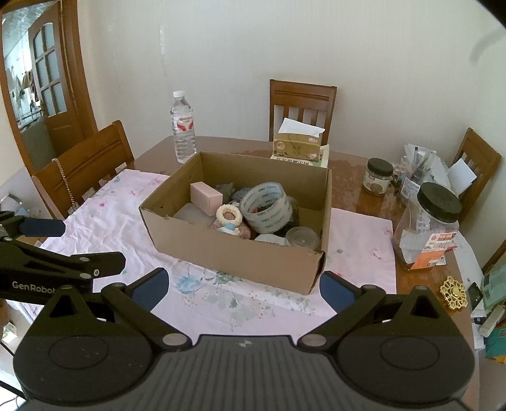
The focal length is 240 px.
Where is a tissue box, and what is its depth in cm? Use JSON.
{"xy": [298, 144], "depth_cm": 60.9}
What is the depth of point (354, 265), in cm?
38.1
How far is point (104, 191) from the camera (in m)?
0.591
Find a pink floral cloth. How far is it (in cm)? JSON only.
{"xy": [110, 209], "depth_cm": 52.5}
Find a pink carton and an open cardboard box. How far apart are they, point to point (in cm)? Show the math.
Pink carton: at (206, 198), depth ≈ 42.4 cm
Open cardboard box: at (233, 256), depth ≈ 33.6 cm
Difference in the image plane ≈ 10.5 cm
Depth difference = 42.4 - 33.6 = 8.8 cm
Straight-line distance = √(difference in the image plane² + depth difference²) = √(10.5² + 8.8²) = 13.7 cm
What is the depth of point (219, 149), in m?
0.757
